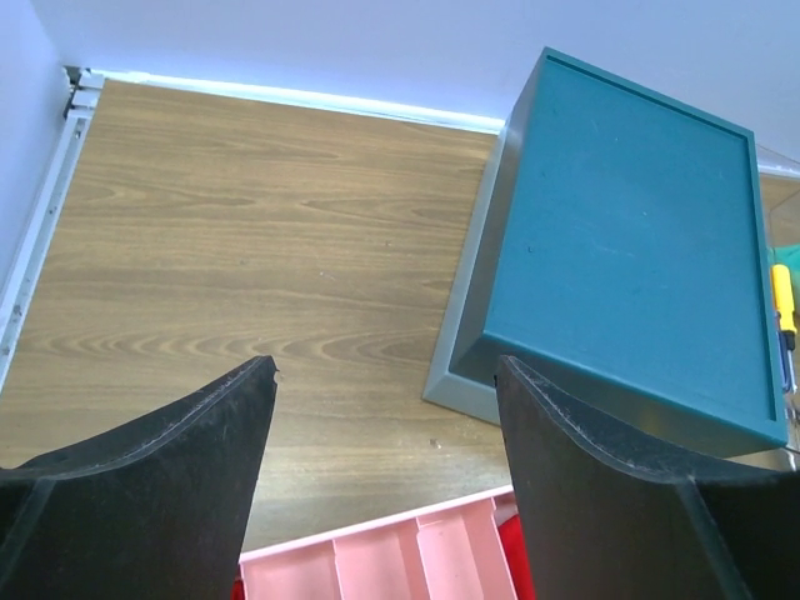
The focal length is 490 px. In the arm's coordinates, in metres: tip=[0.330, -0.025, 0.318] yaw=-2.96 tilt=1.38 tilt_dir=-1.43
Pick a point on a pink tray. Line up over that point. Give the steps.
Pink tray: at (440, 550)
Spot straight below the gripper: (315, 497)
Error right in the picture ≈ 0.107 m
Error up in the picture ≈ -0.039 m
Picture right, in the arm's axes = (cos(yaw), sin(yaw)) = (cos(-2.96), sin(-2.96)) = (-0.984, -0.181)
Picture up, in the arm's axes = (-sin(yaw), cos(yaw)) = (0.181, -0.984)
Move = error right * picture right + error up * picture up = 0.107 * (-0.984, -0.181) + (-0.039) * (0.181, -0.984) = (-0.112, 0.019) m
New position = tip + move = (0.330, -0.025) + (-0.112, 0.019) = (0.218, -0.006) m
Distance to move = sqrt((-0.112)^2 + 0.019^2) = 0.114 m
Already lined up (within 0.02 m)? 0.114 >= 0.02, so no
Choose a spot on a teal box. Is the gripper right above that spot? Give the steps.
Teal box: at (615, 269)
Spot straight below the gripper: (315, 497)
Error right in the picture ≈ 0.203 m
Error up in the picture ≈ 0.149 m
Picture right, in the arm's axes = (cos(yaw), sin(yaw)) = (cos(-2.96), sin(-2.96)) = (-0.984, -0.181)
Picture up, in the arm's axes = (-sin(yaw), cos(yaw)) = (0.181, -0.984)
Move = error right * picture right + error up * picture up = 0.203 * (-0.984, -0.181) + 0.149 * (0.181, -0.984) = (-0.173, -0.183) m
New position = tip + move = (0.330, -0.025) + (-0.173, -0.183) = (0.157, -0.208) m
Distance to move = sqrt((-0.173)^2 + (-0.183)^2) = 0.252 m
Lined up (within 0.02 m)? 0.252 >= 0.02, so no
